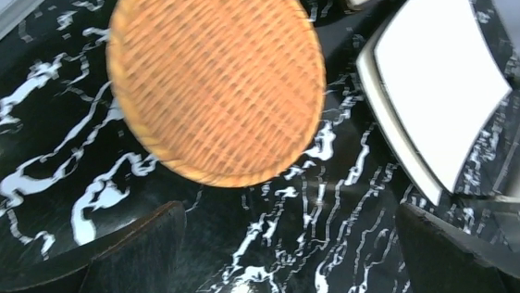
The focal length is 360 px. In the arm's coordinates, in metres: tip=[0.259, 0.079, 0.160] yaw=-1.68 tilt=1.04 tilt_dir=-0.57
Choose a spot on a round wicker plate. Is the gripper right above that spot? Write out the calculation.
Round wicker plate: at (216, 66)
Spot straight below the gripper: (172, 188)
Error right in the picture ≈ 0.029 m
Error up in the picture ≈ 0.095 m
Picture right, in the arm's axes = (cos(yaw), sin(yaw)) = (cos(-1.68), sin(-1.68)) = (-0.109, -0.994)
Picture up, in the arm's axes = (-sin(yaw), cos(yaw)) = (0.994, -0.109)
Move = error right × picture right + error up × picture up = 0.029 × (-0.109, -0.994) + 0.095 × (0.994, -0.109) = (0.091, -0.039) m
Goal = tip + move = (0.259, 0.079) + (0.091, -0.039) = (0.350, 0.040) m
Distance to move = √(0.091² + (-0.039)²) = 0.099 m
Lined up (within 0.02 m)? 0.099 ≥ 0.02, so no
